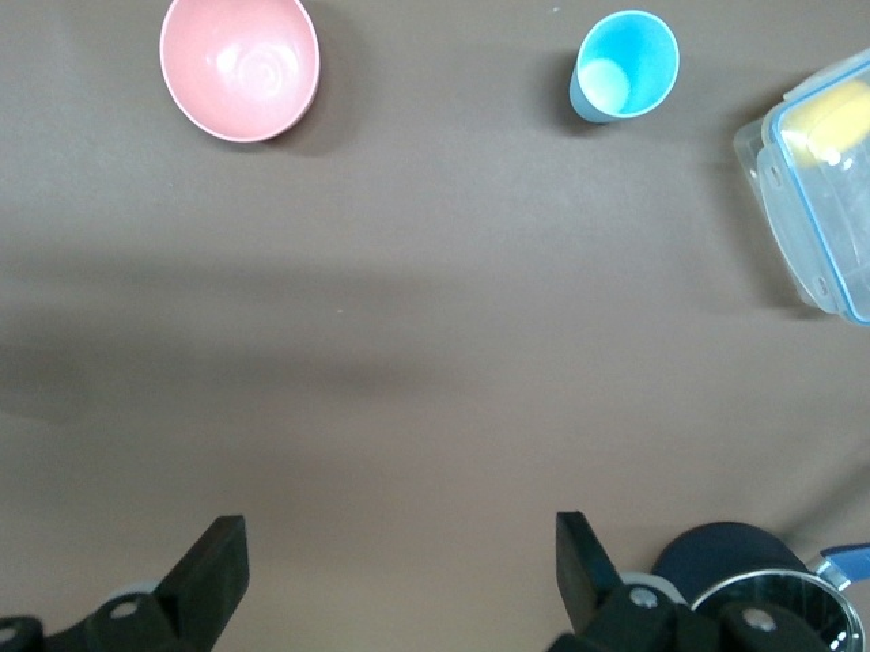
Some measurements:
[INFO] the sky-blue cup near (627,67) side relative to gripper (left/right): right
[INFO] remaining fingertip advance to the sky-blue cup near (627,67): 321 mm
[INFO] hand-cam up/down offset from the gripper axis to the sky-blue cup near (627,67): up 252 mm
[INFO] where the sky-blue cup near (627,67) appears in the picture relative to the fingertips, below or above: above
